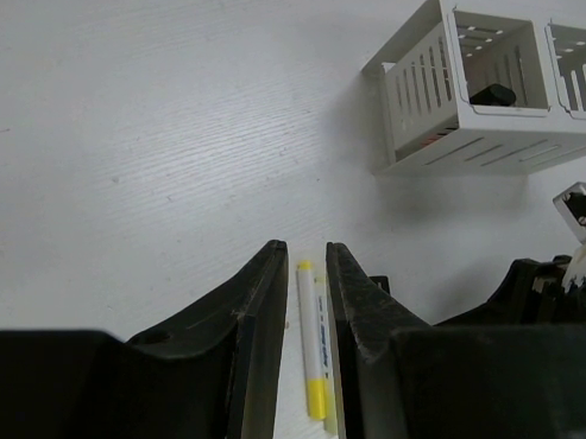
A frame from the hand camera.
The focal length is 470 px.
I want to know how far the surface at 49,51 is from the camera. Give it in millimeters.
358
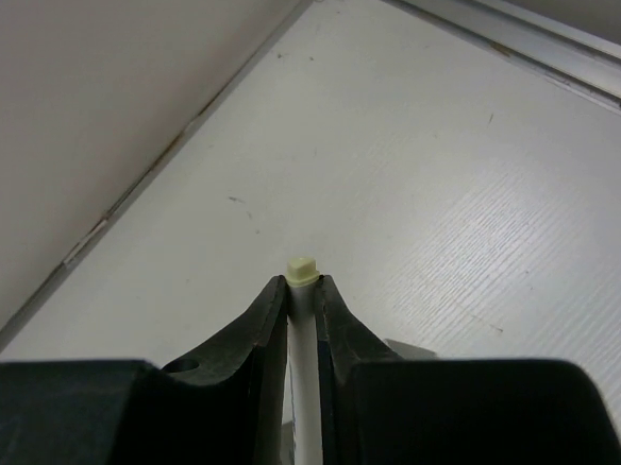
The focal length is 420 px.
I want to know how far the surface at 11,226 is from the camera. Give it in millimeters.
483
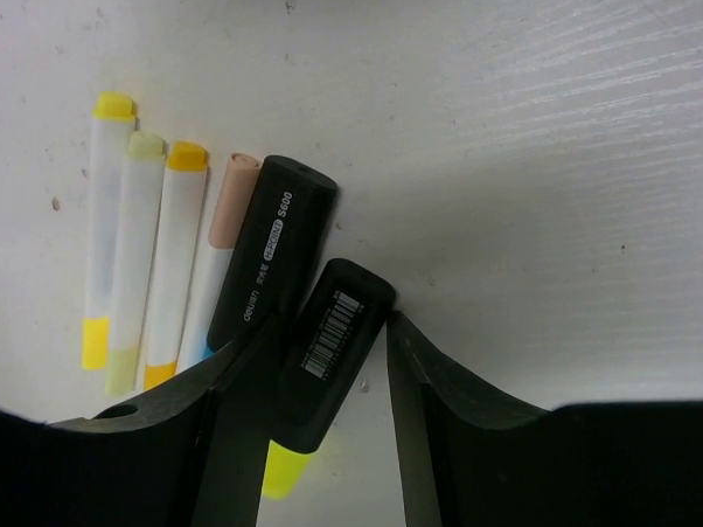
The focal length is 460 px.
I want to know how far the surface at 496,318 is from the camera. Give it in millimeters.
141
